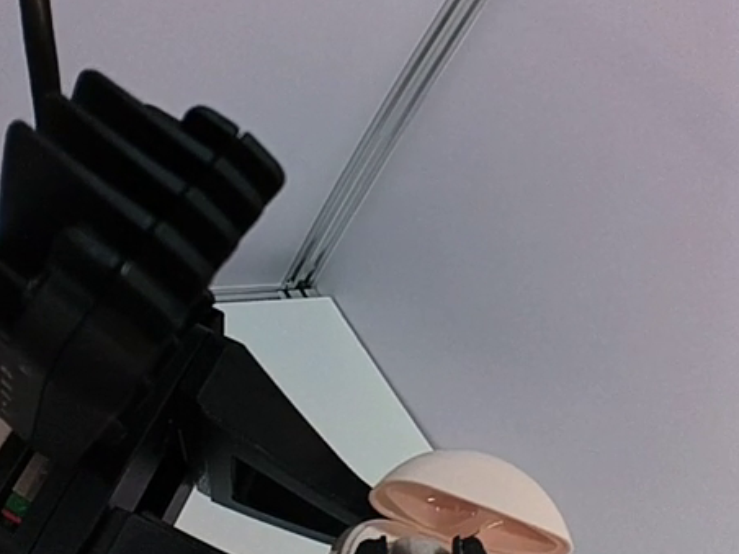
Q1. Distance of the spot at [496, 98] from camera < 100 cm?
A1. Yes.

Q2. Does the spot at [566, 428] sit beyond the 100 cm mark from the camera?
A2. No.

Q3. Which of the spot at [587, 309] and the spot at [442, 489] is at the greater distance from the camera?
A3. The spot at [587, 309].

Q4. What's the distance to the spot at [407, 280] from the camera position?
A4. 72.0 cm.

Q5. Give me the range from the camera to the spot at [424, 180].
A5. 69.4 cm.

